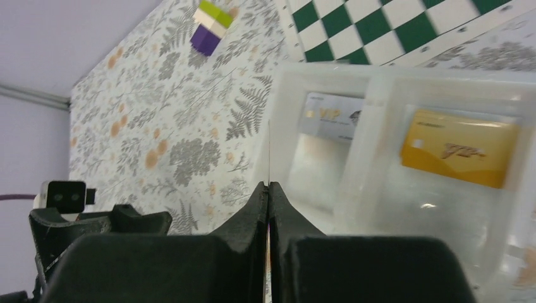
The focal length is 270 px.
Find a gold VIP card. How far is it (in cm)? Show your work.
Position in the image: (458, 148)
Edge pixels: (451, 176), (465, 117)
Size in pixels = sqrt((465 - 451)^2 + (176 - 117)^2) = 61 px
Real size: about 5.8 cm
Distance from the camera = focal length * real size / size in pixels = 270 * 5.8 / 61 = 25.7 cm
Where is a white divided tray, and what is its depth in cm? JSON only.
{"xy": [359, 195], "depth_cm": 23.9}
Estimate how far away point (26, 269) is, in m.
0.690
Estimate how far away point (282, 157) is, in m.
0.346
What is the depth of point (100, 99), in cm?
72.4
